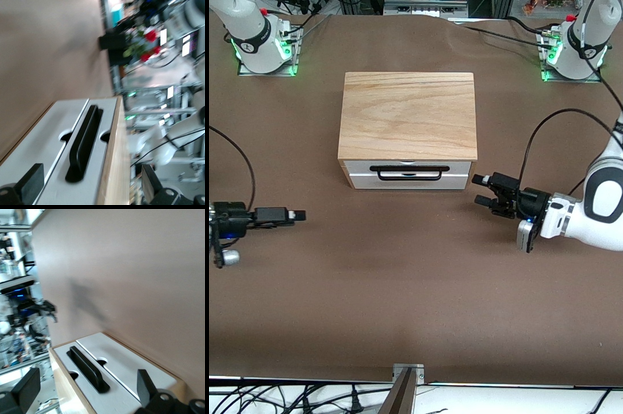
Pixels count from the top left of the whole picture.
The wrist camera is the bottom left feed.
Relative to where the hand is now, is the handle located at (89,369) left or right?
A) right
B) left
B
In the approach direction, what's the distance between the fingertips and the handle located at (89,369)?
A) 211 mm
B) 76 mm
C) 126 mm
A
